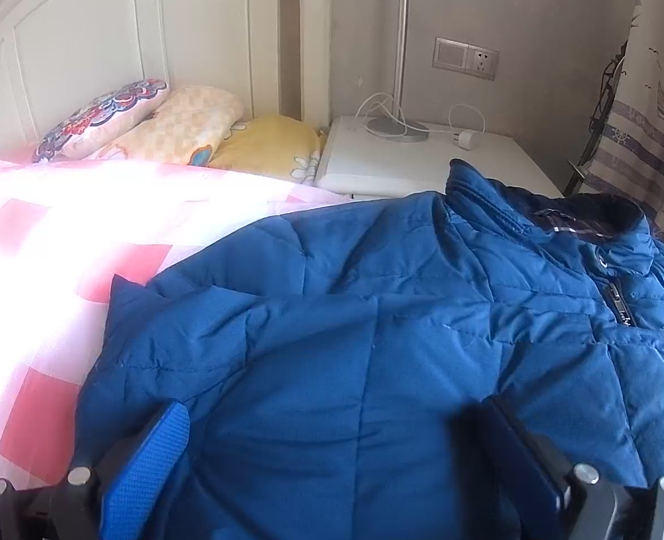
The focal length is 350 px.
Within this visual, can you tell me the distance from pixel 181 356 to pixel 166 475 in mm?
45

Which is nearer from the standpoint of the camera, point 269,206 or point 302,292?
point 302,292

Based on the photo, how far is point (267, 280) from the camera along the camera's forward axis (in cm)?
16.6

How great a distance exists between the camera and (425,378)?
0.380 ft

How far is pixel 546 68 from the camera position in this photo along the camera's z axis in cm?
70.4

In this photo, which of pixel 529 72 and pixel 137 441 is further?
pixel 529 72

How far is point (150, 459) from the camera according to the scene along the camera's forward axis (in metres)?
0.076

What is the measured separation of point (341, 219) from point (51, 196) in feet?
0.750

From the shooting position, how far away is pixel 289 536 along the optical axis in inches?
3.00

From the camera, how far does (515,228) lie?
0.206m

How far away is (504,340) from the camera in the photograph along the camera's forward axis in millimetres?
131

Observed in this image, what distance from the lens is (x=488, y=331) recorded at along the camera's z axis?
0.437 ft

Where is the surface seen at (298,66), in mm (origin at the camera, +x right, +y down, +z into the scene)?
(-83, -518, 771)

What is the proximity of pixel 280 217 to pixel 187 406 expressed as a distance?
0.450 ft

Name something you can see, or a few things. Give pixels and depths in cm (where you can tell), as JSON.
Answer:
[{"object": "white nightstand", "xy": [407, 160], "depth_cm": 66.6}, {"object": "white headboard", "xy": [109, 36]}]

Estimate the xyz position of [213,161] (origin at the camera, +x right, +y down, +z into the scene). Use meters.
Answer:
(-0.247, -0.234, 0.682)

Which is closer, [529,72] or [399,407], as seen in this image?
[399,407]

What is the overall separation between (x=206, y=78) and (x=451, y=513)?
3.248ft
